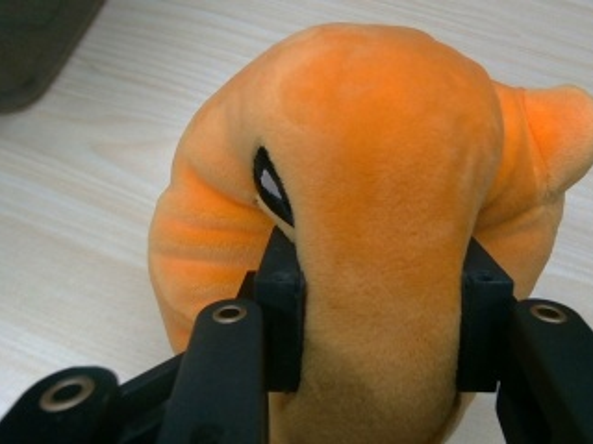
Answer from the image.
The depth at the point at [141, 361] is 187 millimeters.
From the lens, the point at [484, 235] is about 96 millimeters away.
Measured point to point, the point at [165, 339] and the point at [484, 235] are 151 millimeters apart.
From the viewpoint of this photo, the point at [165, 339] is 190 millimeters away.
Relative to the point at [428, 200], the point at [76, 326] is further back by 123 millimeters.
The distance between the camera and the point at [123, 328] comes out to 193 millimeters.
The point at [362, 380] appears at a camera distance of 71 millimeters.
